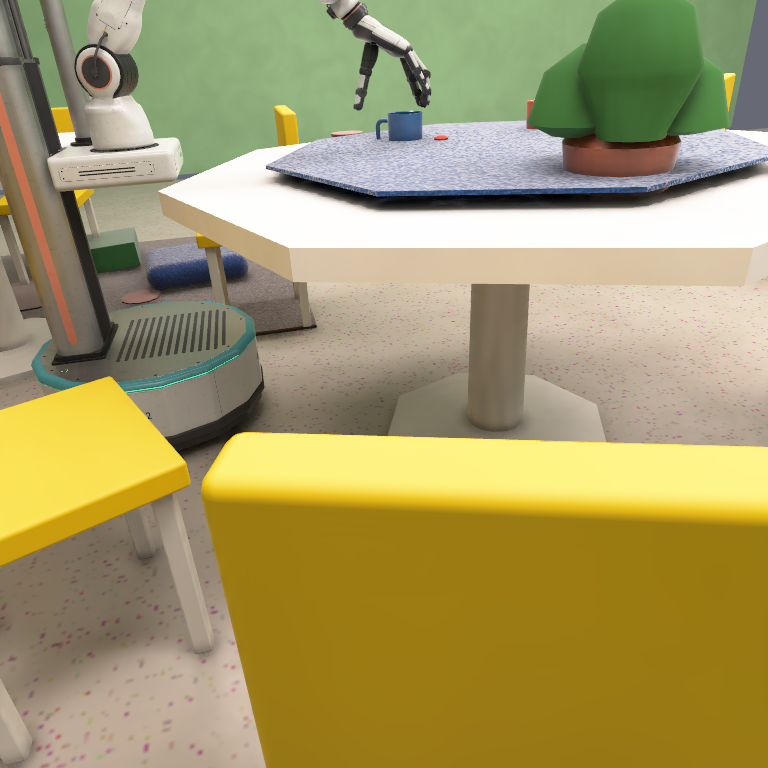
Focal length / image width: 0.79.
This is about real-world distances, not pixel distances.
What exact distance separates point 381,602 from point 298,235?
716 mm

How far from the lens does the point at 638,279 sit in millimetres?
800

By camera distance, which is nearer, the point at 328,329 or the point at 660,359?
the point at 660,359

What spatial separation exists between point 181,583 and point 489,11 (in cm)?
660.0

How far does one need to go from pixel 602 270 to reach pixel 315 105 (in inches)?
237.25

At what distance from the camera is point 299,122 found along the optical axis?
6176mm

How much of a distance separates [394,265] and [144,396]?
99.8cm

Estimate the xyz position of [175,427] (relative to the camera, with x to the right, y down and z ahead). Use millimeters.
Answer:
(-561, 117, 1657)

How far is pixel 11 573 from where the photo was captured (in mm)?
1363

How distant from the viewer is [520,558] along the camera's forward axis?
0.27 meters

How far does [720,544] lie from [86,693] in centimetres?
117.6

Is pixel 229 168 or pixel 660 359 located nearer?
pixel 229 168

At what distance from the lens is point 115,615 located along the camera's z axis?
4.082ft

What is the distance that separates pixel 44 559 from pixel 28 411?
460 mm

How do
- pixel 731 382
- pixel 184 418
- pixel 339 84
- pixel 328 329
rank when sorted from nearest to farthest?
pixel 184 418
pixel 731 382
pixel 328 329
pixel 339 84

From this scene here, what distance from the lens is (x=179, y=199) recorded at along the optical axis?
1.21 m

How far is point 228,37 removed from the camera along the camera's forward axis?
5.71 meters

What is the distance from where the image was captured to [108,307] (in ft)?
9.12

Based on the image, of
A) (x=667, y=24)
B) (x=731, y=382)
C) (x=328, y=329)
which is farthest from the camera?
(x=328, y=329)

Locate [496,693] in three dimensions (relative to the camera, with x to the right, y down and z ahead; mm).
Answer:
(57, 157, 313)

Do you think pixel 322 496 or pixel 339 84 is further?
pixel 339 84

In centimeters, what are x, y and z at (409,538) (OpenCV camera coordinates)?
(1.1, 6.8, 27.1)

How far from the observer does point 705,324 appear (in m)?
2.35
